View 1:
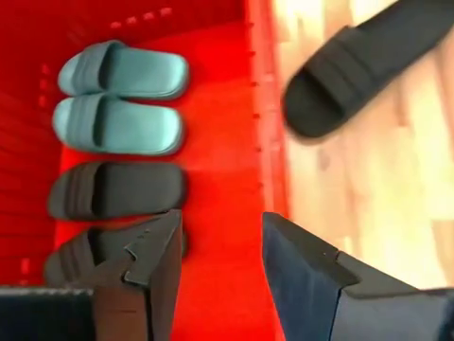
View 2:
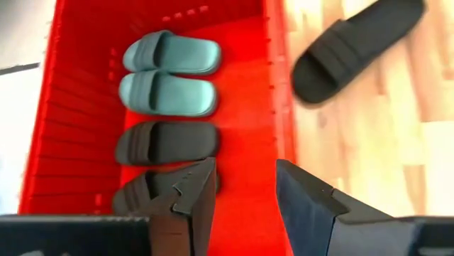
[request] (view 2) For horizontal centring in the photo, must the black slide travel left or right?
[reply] left
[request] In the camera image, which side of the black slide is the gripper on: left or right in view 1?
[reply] left
